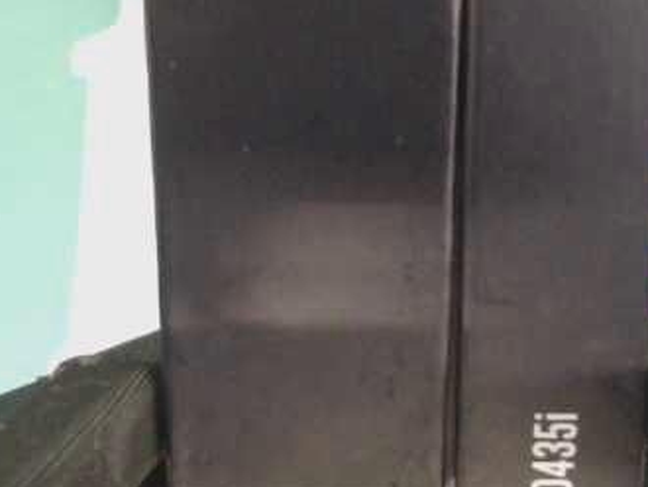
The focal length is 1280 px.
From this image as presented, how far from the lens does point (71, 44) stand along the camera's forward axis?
0.454 metres

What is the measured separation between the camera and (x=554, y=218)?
0.122m

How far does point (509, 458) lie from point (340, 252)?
1.09 inches

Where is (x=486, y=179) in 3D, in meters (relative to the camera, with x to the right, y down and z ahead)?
(0.015, -0.006, 0.122)

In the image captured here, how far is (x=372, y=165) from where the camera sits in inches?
4.80

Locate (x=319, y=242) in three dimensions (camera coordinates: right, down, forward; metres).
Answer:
(0.000, 0.000, 0.124)

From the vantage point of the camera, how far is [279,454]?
0.130 metres

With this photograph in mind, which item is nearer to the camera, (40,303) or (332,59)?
(332,59)

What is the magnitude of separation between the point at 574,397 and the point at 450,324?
0.015 m

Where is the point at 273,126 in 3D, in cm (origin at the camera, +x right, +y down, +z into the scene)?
(-0.5, -1.1, 12.1)

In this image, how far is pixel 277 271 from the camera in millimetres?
125

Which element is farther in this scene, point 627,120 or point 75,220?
point 75,220

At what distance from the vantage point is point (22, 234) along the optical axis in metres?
0.473

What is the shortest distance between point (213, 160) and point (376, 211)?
0.053 ft

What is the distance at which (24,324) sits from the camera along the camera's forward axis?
1.576ft

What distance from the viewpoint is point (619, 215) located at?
0.399 feet

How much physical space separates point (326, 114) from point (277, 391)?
0.028 m

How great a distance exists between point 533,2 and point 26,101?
368 millimetres

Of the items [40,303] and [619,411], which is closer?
[619,411]

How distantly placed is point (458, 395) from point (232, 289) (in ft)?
0.082

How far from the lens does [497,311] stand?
0.411ft
